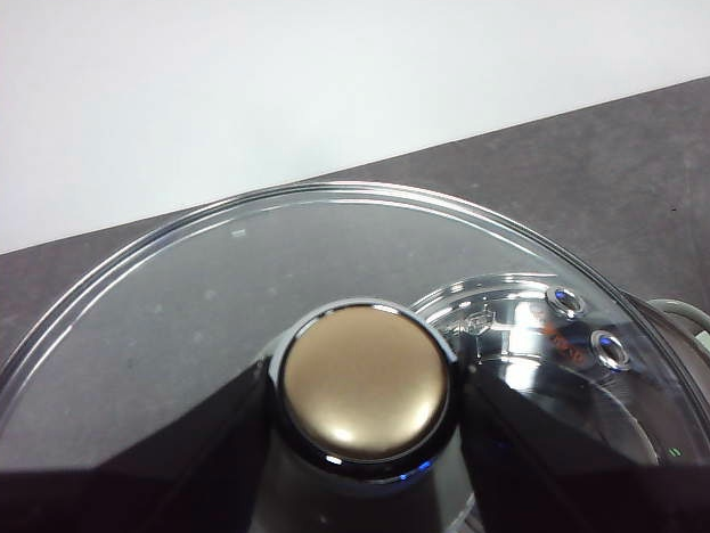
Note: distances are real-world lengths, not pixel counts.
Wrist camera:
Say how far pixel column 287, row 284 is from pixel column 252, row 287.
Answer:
1.3 centimeters
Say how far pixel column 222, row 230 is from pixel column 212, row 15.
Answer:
54.1 centimeters
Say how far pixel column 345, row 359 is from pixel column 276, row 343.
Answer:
5.7 centimeters
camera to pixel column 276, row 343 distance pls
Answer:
16.3 centimeters
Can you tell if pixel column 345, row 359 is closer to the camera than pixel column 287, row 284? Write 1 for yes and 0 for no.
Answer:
1
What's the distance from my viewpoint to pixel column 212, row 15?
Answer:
63.4 centimeters
